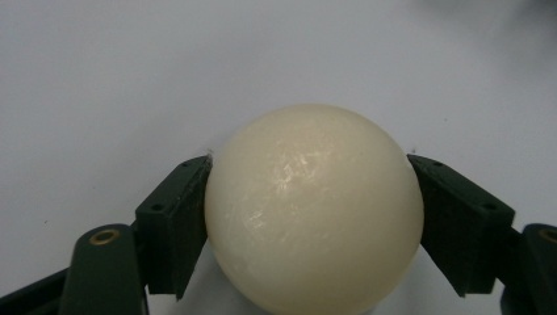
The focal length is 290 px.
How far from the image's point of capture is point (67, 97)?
0.432 feet

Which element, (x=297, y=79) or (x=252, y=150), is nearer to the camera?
(x=252, y=150)

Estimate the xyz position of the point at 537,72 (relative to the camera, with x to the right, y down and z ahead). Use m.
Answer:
(0.131, -0.042, 0.142)

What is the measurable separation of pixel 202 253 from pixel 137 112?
75mm

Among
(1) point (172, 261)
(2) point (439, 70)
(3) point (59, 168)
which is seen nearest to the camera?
(1) point (172, 261)

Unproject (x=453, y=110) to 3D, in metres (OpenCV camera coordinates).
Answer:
(0.083, -0.022, 0.132)

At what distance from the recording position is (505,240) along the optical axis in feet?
0.216

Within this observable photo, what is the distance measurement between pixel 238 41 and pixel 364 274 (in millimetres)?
125

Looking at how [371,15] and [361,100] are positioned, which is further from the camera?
[371,15]

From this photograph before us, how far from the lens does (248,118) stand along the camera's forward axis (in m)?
0.129

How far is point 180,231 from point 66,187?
7.6cm

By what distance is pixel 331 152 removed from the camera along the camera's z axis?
0.248 ft

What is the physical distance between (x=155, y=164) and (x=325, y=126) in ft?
0.250

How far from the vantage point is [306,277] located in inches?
2.63

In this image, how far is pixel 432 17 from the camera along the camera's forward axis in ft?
0.513

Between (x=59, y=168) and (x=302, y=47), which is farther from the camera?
(x=302, y=47)

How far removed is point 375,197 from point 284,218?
24 mm

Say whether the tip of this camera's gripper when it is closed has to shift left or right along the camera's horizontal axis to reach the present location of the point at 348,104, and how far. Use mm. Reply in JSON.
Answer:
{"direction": "right", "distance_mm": 23}

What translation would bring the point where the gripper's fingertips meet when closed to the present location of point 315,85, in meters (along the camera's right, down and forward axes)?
(0.008, -0.041, 0.024)

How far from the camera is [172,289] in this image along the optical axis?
2.71 inches

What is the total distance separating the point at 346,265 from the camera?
68mm

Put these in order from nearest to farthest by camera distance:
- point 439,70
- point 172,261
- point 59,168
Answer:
point 172,261 → point 59,168 → point 439,70

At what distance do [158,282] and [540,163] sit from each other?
15.5cm

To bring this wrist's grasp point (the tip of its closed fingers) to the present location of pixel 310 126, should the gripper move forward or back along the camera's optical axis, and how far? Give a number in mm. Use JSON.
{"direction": "back", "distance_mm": 32}

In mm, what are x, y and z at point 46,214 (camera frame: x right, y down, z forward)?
(-90, 23, 110)

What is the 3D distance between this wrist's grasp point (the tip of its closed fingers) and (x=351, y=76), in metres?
0.059

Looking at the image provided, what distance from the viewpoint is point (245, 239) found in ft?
0.233
